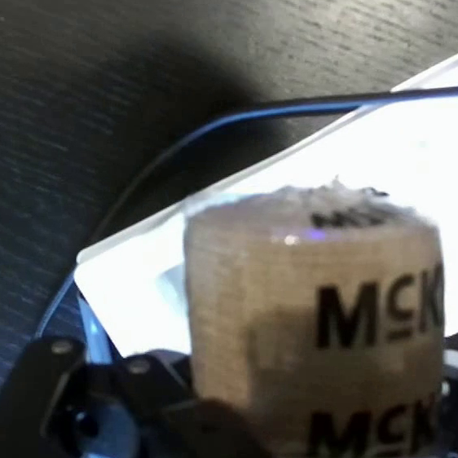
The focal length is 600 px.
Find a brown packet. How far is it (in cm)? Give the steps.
Location: (299, 320)
Edges: (190, 330), (444, 320)
Size in pixels = sqrt((444 - 190)^2 + (330 - 320)^2) = 254 px
True size ≈ 5.0 cm
Distance = focal length * true size / size in pixels = 600 * 5.0 / 254 = 11.8 cm
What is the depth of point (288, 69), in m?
0.221
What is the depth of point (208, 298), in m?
0.116
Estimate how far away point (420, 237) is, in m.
0.109
